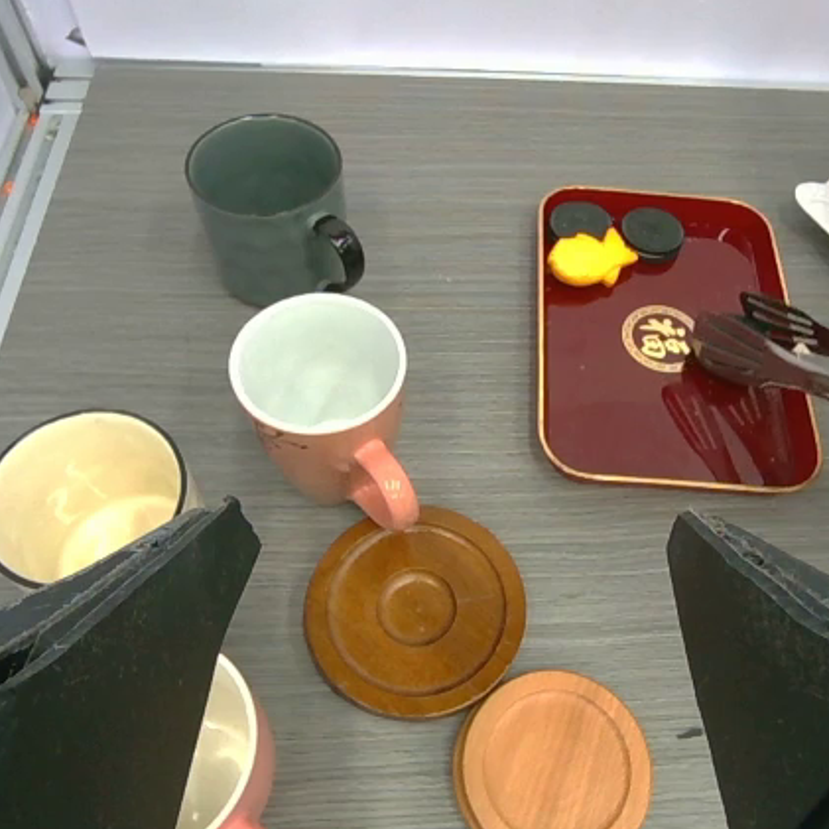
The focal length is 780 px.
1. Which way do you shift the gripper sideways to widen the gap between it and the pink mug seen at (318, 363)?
right
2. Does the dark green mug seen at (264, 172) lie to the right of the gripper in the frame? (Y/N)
N
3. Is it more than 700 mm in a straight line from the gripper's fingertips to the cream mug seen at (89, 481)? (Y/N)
N
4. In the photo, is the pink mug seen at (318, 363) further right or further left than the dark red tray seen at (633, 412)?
left
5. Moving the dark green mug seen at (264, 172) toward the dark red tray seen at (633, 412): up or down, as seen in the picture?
down
